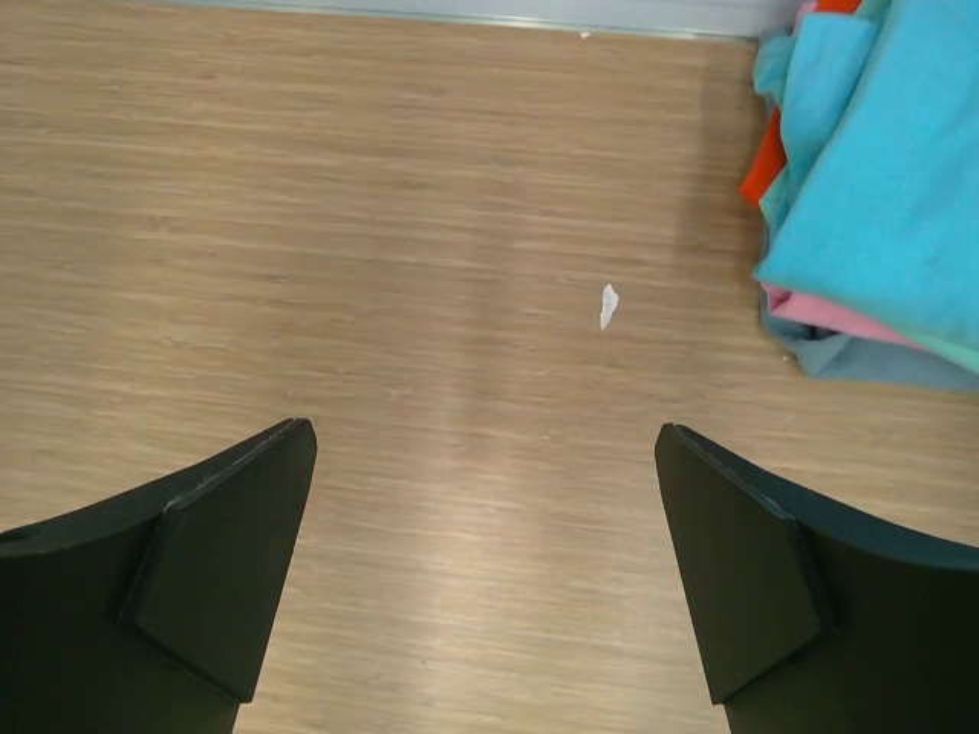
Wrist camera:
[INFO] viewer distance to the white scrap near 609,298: 39.1cm.
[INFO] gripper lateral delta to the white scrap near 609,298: Right: 7.8cm.
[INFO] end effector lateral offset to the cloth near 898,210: Right: 18.6cm.
